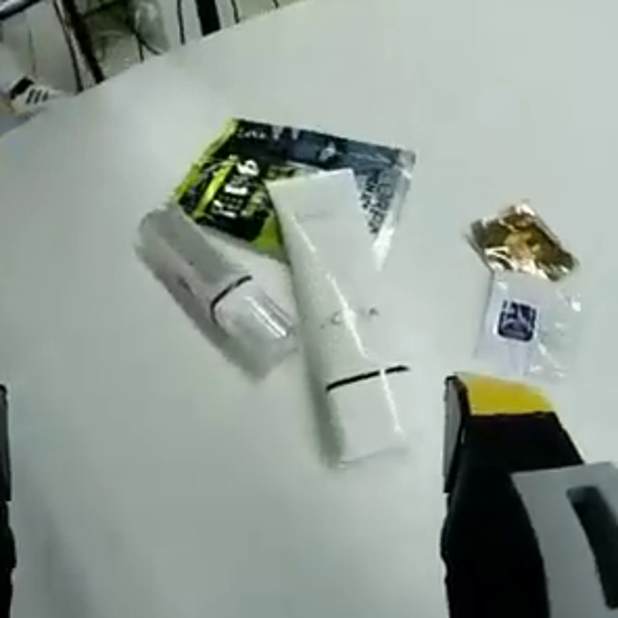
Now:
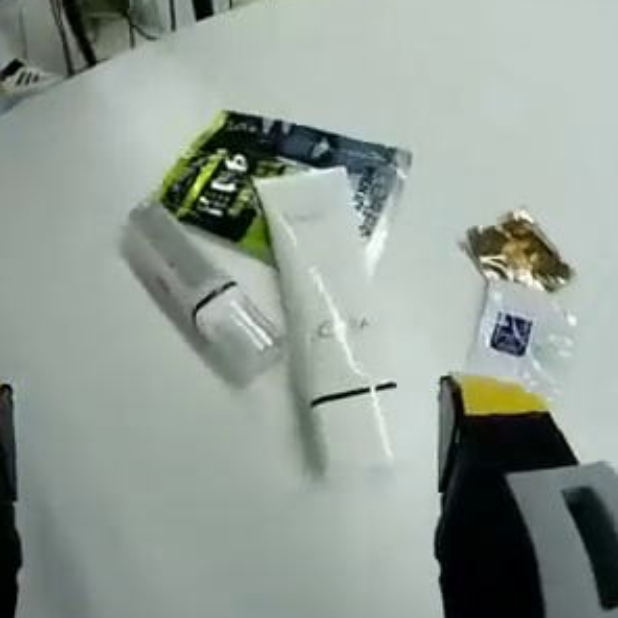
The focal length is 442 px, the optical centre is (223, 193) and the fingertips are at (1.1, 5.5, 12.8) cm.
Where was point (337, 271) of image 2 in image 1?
[347, 265]
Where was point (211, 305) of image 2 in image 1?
[228, 299]
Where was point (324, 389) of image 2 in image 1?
[337, 374]
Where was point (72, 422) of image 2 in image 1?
[90, 417]
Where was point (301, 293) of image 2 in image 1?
[312, 285]
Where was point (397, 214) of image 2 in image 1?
[403, 211]
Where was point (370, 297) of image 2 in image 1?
[379, 288]
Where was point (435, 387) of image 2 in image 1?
[441, 386]
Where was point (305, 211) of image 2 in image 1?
[315, 210]
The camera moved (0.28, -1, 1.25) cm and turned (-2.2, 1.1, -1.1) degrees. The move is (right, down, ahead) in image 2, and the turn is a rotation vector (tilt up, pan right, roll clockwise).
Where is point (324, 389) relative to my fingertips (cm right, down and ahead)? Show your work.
Match in image 1: (337, 374)
Lens distortion: too large to triangulate
Estimated depth ≈ 18.0 cm
Right of the camera ≈ 4.5 cm
Down from the camera ≈ 8.8 cm
From the fingertips = (right, down, depth) − fingertips = (4.5, 8.8, 18.0) − (1.1, 5.5, 12.8) = (3.4, 3.3, 5.2) cm
Is that point where the fingertips would close? no
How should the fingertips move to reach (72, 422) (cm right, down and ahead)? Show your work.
Match in image 1: (90, 417)
Lens distortion: too large to triangulate
Estimated depth ≈ 20.9 cm
Right of the camera ≈ -8.3 cm
Down from the camera ≈ 12.6 cm
From the fingertips = (right, down, depth) − fingertips = (-8.3, 12.6, 20.9) − (1.1, 5.5, 12.8) = (-9.4, 7.1, 8.1) cm
Is that point where the fingertips would close? no
